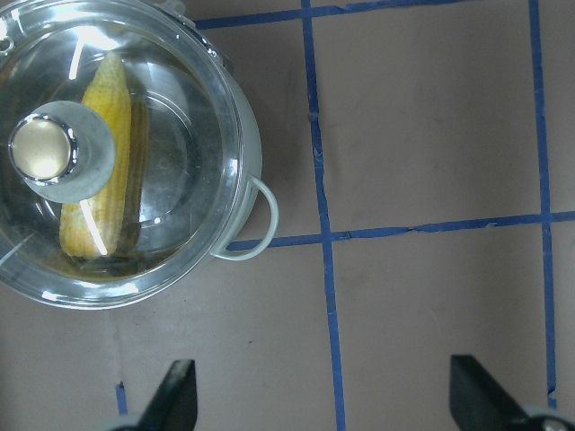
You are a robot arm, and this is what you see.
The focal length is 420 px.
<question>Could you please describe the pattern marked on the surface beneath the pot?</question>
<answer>The surface is marked with a grid of blue lines.</answer>
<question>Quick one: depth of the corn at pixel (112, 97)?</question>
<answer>Roughly 35.3 centimeters</answer>
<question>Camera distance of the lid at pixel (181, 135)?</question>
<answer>Roughly 36.3 centimeters</answer>
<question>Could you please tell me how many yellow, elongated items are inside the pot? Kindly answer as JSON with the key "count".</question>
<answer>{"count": 1}</answer>
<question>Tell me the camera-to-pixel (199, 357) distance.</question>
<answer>Roughly 46.8 centimeters</answer>
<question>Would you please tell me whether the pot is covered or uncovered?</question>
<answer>The pot is covered with a transparent lid.</answer>
